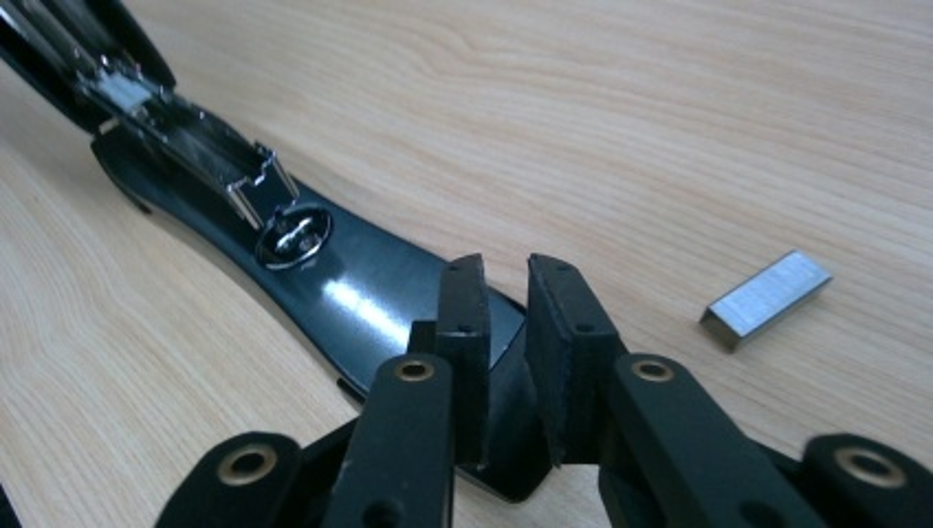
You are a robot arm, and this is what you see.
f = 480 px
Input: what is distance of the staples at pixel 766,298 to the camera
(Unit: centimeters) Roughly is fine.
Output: The staples at pixel 766,298 sits about 13cm away.
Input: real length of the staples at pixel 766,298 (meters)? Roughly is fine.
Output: around 0.04m
